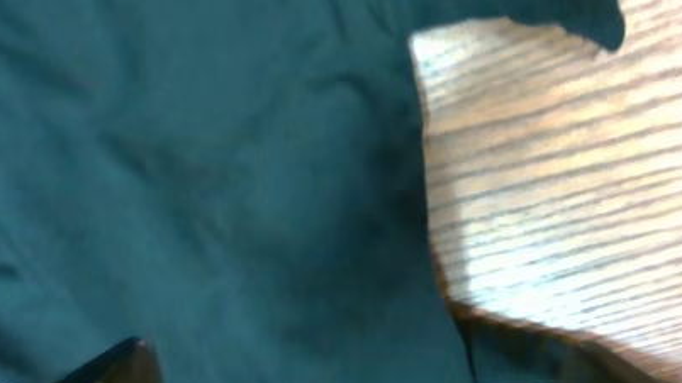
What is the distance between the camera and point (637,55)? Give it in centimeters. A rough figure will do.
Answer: about 19 centimetres
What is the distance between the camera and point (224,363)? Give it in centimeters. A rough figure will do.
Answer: about 25 centimetres
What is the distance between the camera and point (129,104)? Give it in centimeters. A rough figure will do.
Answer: about 22 centimetres
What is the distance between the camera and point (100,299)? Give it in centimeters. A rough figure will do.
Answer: about 25 centimetres
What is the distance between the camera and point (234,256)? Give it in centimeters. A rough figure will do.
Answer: about 24 centimetres
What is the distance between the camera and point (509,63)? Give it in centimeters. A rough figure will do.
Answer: about 20 centimetres
